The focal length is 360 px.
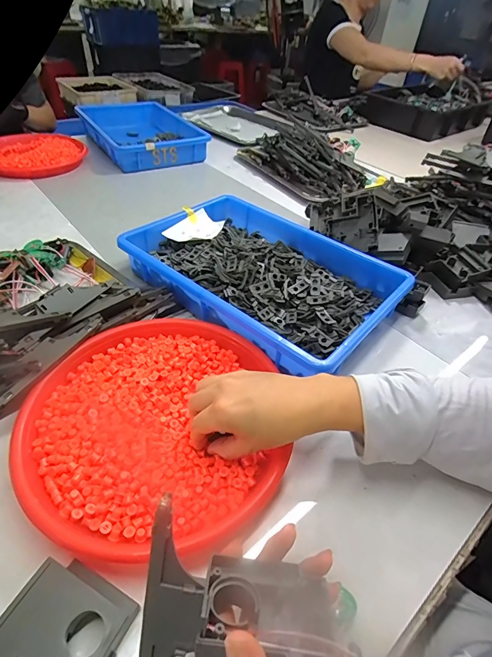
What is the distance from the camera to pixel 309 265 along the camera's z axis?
1.837 ft

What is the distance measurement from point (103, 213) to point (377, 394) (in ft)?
2.09

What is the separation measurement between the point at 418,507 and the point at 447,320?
0.970ft

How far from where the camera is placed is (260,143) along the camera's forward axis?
1013mm

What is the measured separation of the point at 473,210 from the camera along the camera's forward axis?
2.386 feet

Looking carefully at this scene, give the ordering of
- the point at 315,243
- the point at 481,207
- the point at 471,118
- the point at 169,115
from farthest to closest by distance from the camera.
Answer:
the point at 471,118
the point at 169,115
the point at 481,207
the point at 315,243

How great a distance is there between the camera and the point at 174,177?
868mm

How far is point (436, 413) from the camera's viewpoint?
294 mm

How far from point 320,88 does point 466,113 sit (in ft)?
3.14

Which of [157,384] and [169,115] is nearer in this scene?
[157,384]

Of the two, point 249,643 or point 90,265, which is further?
point 90,265

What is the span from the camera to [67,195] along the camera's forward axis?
742mm

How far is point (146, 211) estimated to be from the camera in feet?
2.43

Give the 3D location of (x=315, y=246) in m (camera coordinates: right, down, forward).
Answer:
(0.112, -0.132, 0.574)

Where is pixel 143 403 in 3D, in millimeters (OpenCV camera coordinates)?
(-106, 77, 366)

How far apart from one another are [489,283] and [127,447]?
57.7cm

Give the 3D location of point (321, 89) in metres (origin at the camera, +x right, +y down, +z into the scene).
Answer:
(0.426, -1.347, 2.013)

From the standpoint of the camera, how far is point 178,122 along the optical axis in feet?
3.42

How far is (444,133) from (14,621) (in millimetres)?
1593

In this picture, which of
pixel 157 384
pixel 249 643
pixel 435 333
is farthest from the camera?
pixel 435 333

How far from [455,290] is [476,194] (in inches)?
10.70

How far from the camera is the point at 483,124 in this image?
1496mm

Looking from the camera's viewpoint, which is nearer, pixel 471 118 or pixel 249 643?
pixel 249 643
